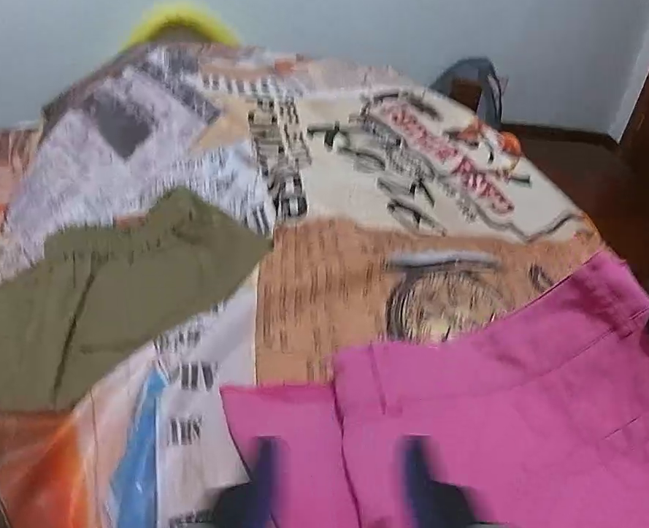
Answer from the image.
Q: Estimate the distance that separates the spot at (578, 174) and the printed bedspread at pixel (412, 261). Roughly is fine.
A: Around 6 ft.
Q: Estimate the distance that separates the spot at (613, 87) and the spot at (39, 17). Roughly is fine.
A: Around 8 ft.
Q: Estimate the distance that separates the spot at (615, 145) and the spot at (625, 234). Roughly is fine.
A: Around 3 ft.
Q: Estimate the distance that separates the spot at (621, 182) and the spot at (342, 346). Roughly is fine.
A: Around 7 ft.
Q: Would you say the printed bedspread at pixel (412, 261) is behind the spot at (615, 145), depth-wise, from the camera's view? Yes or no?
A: no
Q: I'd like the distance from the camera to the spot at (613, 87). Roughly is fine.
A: Roughly 6 ft.
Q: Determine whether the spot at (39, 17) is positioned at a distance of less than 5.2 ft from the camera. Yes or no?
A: yes
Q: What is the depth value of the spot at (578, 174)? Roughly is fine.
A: 6 ft.
